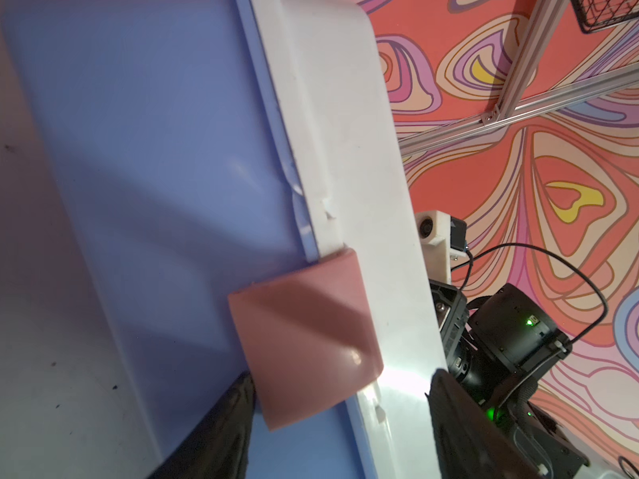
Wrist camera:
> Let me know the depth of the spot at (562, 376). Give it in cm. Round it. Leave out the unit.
51
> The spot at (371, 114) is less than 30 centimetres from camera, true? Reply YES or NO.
YES
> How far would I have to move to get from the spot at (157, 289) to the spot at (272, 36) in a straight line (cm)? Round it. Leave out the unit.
9
